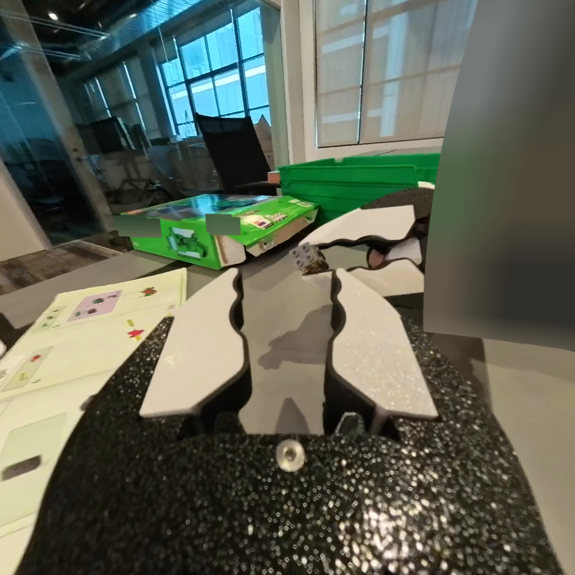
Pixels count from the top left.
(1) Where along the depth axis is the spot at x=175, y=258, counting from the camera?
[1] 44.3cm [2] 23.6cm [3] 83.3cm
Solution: 1
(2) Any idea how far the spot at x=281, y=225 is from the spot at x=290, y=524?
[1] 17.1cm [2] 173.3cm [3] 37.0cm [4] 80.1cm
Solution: 3
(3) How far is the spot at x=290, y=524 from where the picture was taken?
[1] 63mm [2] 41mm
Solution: 2
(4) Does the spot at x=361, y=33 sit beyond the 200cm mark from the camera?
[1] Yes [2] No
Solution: 1
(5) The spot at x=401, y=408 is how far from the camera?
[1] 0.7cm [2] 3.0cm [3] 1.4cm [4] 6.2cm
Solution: 4
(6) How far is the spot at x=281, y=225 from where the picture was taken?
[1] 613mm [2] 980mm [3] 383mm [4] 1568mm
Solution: 3
